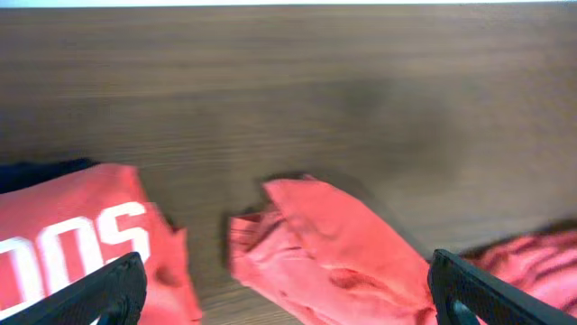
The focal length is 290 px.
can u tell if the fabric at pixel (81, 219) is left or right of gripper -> left
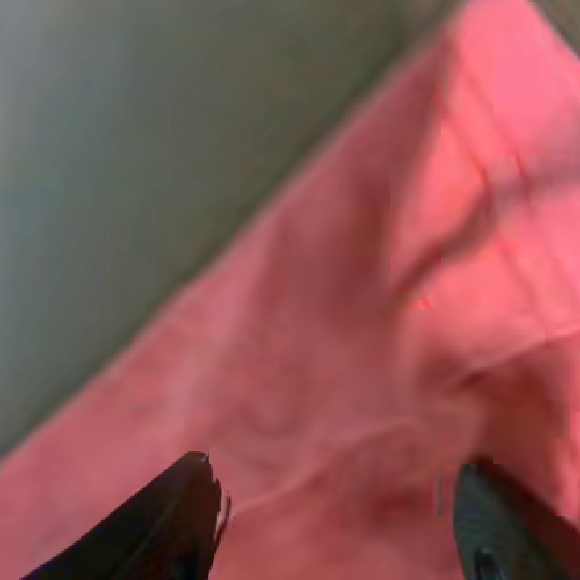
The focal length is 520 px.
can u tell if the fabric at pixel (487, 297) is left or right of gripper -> right
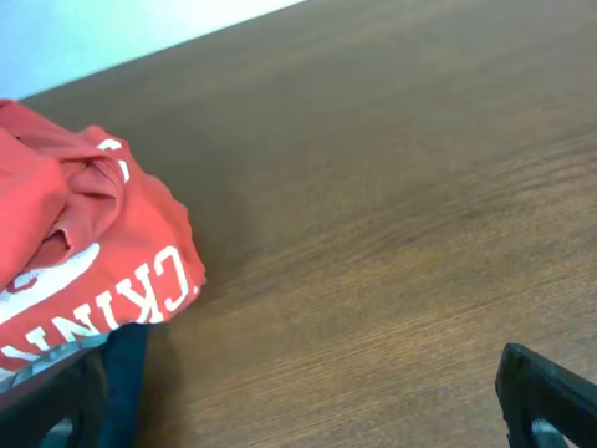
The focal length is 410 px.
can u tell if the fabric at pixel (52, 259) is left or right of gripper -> left
